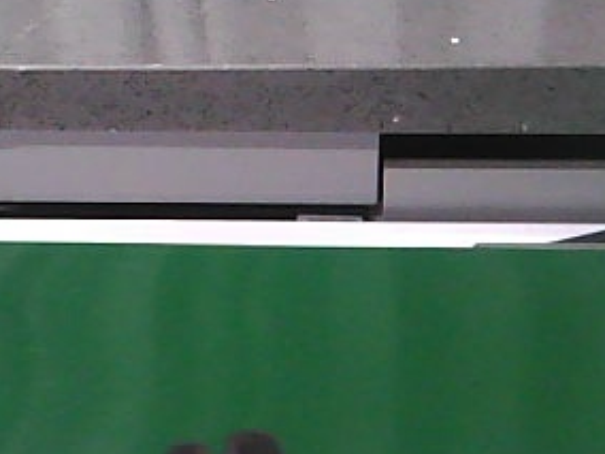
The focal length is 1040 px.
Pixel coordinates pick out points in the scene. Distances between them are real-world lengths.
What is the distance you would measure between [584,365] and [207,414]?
0.409 ft

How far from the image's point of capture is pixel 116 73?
1.903ft

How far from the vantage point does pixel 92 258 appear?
1.383ft

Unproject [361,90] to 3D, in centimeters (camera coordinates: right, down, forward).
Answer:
(3.2, -7.5, 57.7)

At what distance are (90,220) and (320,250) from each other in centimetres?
24.8

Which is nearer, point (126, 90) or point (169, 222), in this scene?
point (126, 90)

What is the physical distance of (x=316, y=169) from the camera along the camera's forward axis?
0.613 meters

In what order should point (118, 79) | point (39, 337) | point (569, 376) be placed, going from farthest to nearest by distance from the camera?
point (118, 79) > point (39, 337) > point (569, 376)

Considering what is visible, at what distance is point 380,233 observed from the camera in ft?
1.980

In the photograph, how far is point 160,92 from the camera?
0.583 metres

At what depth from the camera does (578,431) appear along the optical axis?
316 mm

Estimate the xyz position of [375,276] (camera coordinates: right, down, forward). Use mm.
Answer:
(28, 19, 405)

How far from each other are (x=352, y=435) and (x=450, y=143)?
0.315m

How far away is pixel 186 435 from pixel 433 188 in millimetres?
329

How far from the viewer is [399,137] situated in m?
0.602

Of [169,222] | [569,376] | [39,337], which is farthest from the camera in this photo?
[169,222]

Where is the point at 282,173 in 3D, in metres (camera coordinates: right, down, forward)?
(-0.012, -0.031, 0.616)

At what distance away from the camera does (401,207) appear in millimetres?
619

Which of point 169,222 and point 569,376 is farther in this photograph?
point 169,222

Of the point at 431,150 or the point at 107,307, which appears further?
the point at 431,150

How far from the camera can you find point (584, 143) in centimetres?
59.8

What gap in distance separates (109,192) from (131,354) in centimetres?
28.5

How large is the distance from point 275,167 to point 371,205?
0.202 feet
